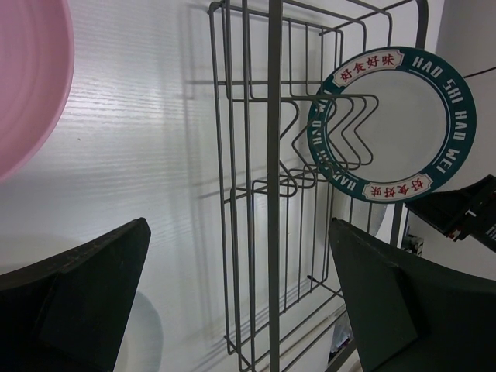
Say whether the arm needs to shift left or right to align with the dish rack near x=277, y=203. Answer: Right.
State whether the pink plate near x=36, y=38 appears left or right of the gripper. Answer: Left.
Range to the pink plate near x=36, y=38? Answer: About 18.1 cm.
